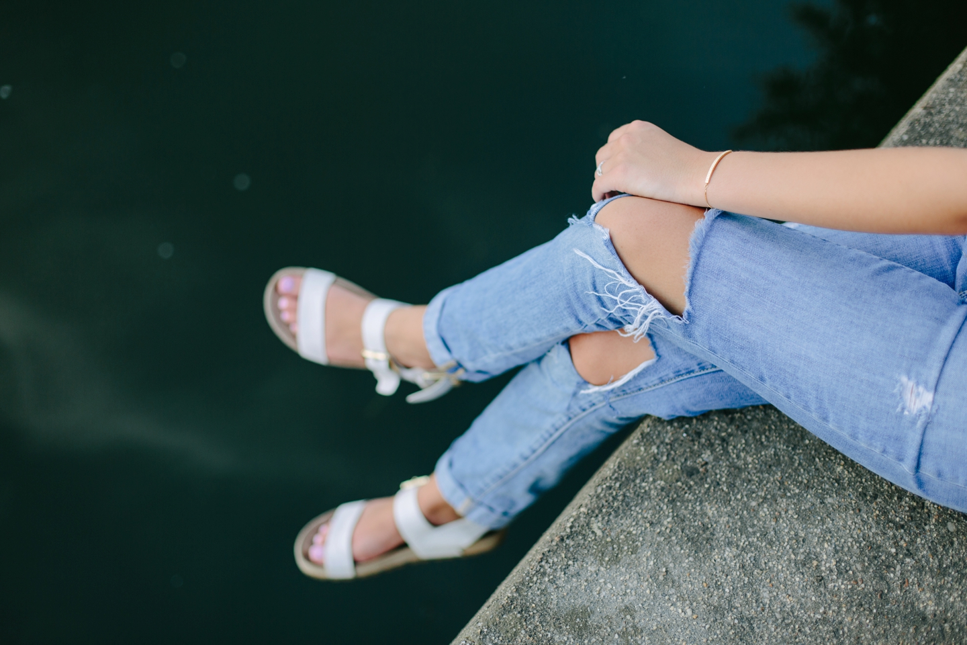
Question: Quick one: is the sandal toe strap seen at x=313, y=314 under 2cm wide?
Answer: no

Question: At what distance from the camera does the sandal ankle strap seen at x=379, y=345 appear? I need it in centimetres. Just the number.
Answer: 69.9

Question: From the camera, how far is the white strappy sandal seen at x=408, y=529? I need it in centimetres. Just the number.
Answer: 73.2

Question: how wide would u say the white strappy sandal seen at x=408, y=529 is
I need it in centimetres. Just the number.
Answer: 9.1

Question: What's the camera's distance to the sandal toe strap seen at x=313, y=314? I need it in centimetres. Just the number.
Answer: 73.5

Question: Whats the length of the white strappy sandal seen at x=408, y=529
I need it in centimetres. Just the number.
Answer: 23.1

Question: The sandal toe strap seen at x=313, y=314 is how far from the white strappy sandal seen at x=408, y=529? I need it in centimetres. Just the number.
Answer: 24.7

